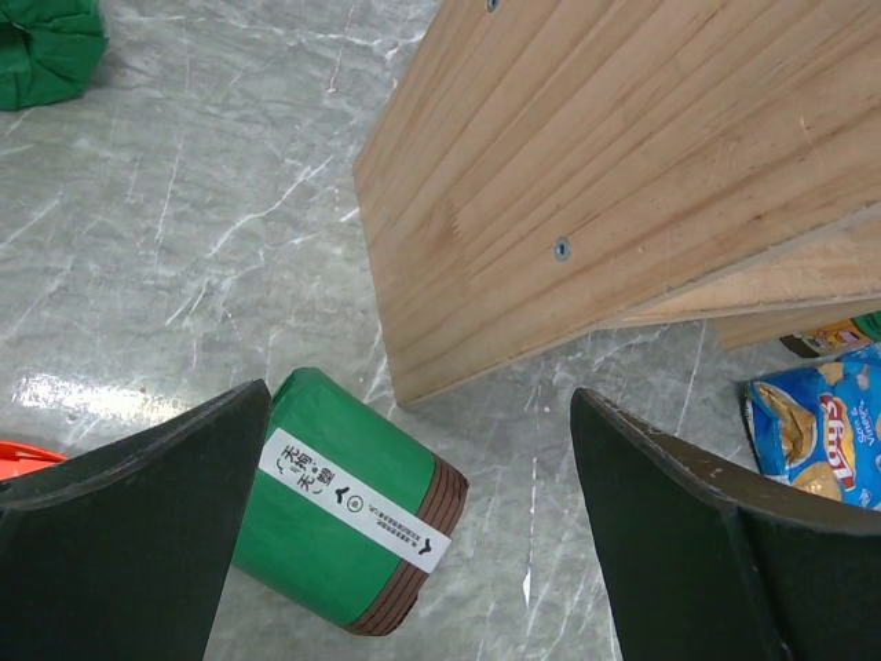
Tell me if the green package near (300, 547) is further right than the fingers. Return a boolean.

false

